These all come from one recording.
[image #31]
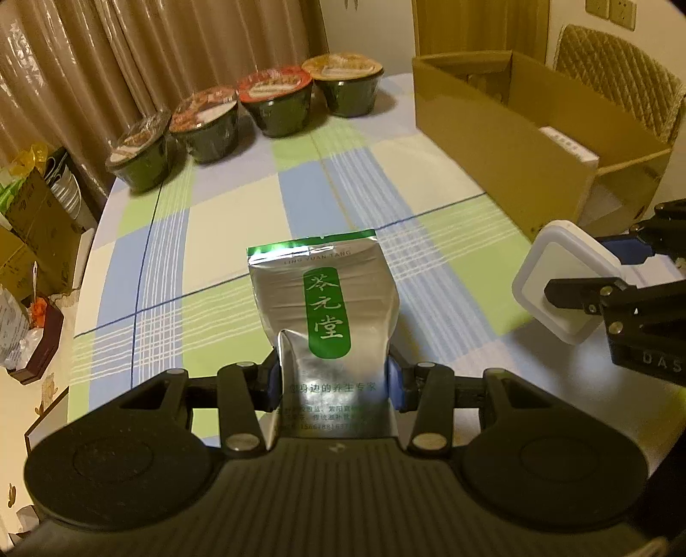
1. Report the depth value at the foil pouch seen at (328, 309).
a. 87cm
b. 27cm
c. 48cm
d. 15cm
d
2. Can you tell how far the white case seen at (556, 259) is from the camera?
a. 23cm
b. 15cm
b
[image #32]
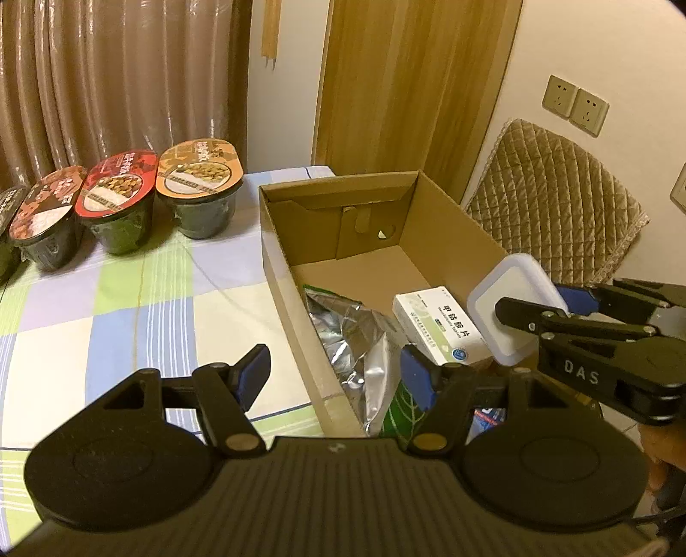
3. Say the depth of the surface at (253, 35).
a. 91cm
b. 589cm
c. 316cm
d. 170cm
a
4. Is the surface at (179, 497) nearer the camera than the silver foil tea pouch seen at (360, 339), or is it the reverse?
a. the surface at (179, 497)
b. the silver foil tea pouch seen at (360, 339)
a
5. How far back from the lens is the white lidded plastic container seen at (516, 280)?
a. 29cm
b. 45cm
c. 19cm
c
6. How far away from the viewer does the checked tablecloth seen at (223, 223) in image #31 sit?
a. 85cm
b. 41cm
b
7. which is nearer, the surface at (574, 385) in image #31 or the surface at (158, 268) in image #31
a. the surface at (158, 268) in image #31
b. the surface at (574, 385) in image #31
b
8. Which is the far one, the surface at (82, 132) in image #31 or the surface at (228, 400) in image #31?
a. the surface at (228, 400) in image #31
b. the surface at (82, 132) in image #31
b
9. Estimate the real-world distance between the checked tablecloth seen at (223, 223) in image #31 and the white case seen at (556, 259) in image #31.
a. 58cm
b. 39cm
b
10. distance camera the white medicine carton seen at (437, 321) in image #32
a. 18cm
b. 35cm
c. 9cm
b
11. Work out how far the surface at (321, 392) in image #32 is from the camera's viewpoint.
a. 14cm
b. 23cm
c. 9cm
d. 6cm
b
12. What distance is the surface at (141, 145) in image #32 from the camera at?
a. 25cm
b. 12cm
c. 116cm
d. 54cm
c
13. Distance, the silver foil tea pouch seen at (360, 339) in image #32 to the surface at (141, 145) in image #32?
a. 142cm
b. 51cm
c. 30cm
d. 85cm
a
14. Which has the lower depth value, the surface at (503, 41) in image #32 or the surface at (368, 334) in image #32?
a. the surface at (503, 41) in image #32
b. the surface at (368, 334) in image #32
b
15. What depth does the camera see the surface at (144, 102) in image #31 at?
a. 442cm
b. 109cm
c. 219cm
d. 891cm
b
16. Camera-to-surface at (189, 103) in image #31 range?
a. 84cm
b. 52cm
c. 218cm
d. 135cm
b
